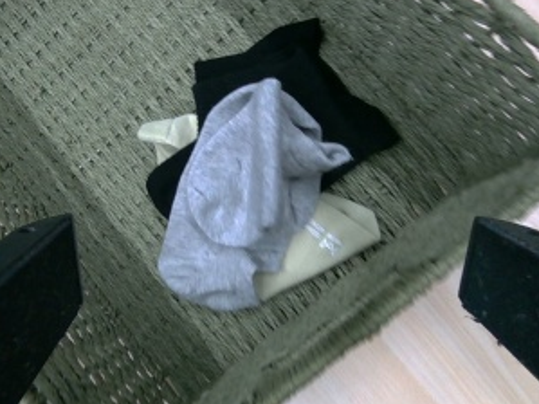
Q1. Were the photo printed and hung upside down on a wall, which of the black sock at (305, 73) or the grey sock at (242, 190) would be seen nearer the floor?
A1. the black sock

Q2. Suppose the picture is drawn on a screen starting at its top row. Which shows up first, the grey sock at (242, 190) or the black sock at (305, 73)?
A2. the black sock

